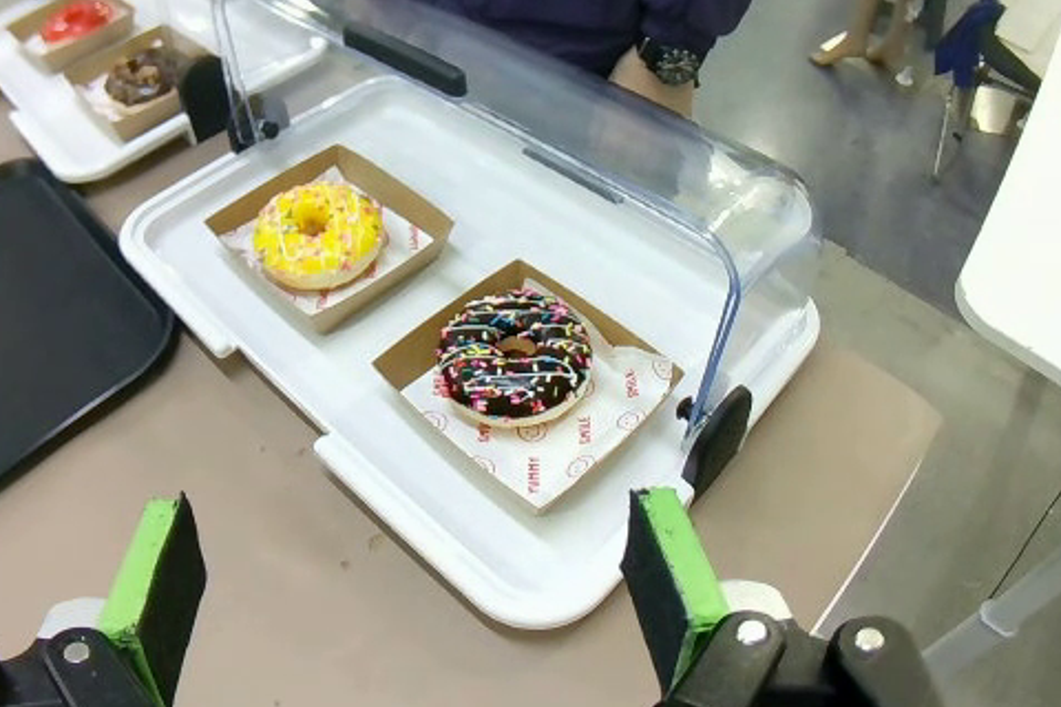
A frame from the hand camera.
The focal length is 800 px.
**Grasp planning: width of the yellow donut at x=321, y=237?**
9.5 cm

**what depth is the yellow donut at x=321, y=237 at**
55.5 cm

